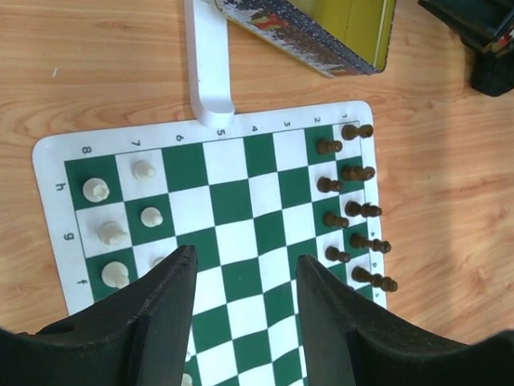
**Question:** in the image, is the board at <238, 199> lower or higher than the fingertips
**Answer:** higher

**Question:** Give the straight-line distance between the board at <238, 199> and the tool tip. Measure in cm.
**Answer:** 21.9

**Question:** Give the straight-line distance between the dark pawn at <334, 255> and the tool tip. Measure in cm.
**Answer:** 28.7

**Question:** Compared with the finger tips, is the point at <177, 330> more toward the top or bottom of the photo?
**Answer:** bottom

